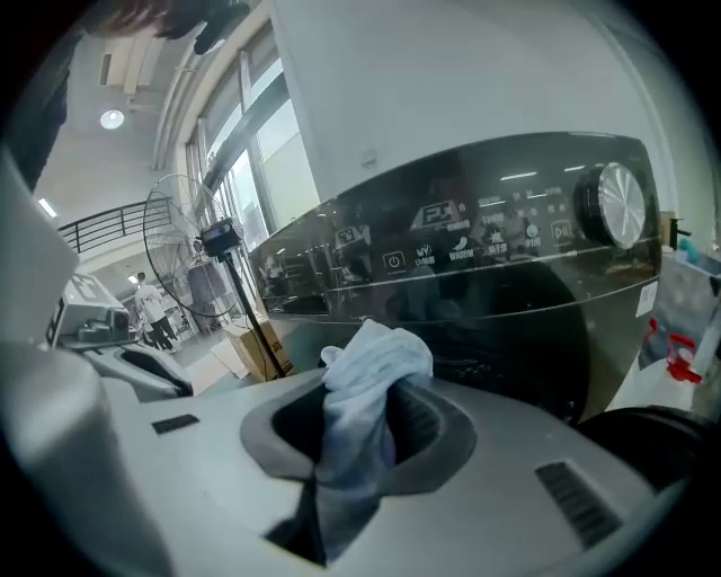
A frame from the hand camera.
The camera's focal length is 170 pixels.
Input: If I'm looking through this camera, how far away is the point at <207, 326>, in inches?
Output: 113.7 inches
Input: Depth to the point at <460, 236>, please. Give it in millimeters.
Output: 114 millimeters
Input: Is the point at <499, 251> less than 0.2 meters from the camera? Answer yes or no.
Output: yes
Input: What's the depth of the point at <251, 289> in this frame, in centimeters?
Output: 224.3 centimeters
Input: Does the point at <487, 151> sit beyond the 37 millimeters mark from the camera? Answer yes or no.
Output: yes
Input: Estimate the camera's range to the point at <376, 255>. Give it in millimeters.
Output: 153 millimeters
